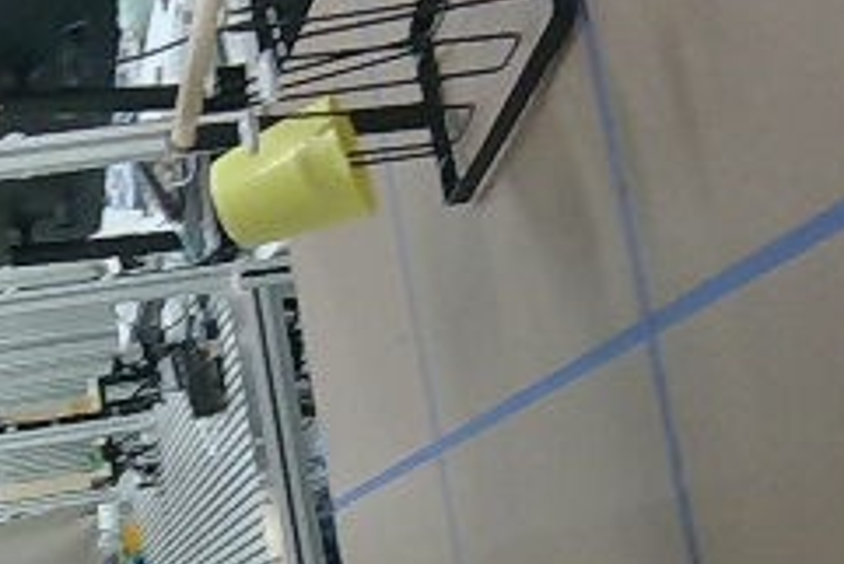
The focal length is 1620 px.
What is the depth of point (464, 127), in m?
1.012
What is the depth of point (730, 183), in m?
0.686
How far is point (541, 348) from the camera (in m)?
0.944
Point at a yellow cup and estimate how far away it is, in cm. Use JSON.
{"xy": [281, 187], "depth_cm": 94.7}
